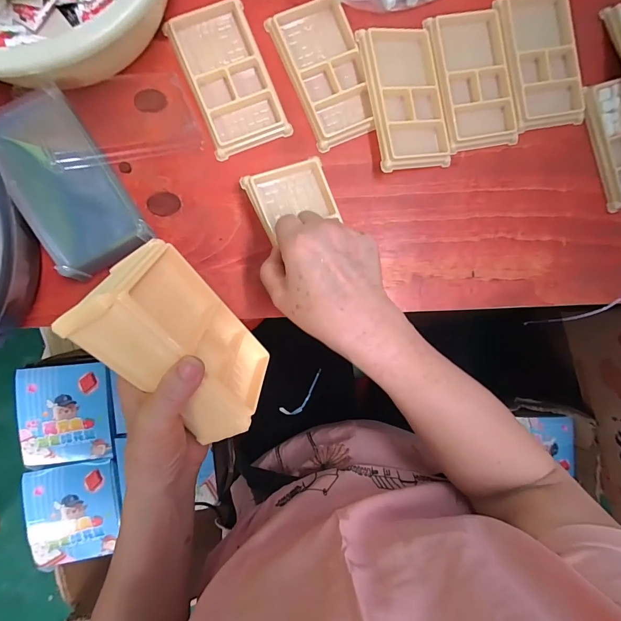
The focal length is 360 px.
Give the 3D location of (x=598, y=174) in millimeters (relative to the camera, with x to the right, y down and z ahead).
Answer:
(317, -149, 408)

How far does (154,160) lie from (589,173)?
18.26 inches

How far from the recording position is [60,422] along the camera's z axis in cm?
59.2

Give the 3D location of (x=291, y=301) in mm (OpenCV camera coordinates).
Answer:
(-14, -6, 276)

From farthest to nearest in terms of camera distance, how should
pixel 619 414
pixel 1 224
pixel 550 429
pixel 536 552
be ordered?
pixel 550 429 → pixel 619 414 → pixel 1 224 → pixel 536 552

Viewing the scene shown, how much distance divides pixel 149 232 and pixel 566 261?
1.433 ft

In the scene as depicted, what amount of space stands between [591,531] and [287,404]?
340mm

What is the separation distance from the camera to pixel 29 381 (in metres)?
0.589

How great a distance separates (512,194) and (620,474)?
75.7cm

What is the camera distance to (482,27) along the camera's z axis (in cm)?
39.8

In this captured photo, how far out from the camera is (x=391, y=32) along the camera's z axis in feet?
1.263

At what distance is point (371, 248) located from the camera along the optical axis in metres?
0.286

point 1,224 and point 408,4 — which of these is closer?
point 1,224

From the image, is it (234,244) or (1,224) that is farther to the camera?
(234,244)

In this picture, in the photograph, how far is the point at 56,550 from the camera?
0.579 meters

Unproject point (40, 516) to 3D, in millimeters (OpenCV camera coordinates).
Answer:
(-450, 344, 573)

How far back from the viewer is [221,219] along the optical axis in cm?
36.6

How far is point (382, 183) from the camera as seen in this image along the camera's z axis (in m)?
0.387

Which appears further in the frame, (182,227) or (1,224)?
(182,227)

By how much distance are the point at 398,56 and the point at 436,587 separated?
0.463 meters

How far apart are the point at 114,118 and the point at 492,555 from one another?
18.86 inches

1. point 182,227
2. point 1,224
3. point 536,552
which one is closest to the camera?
point 536,552

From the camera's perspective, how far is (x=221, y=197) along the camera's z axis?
36.7 cm
